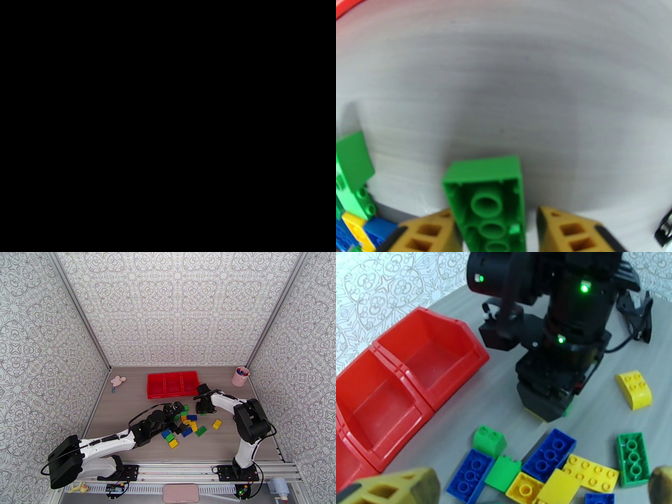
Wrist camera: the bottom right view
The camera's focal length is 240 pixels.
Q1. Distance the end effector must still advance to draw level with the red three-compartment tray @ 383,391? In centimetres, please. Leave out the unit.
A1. 24.8

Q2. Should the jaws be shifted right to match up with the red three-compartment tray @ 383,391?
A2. No.

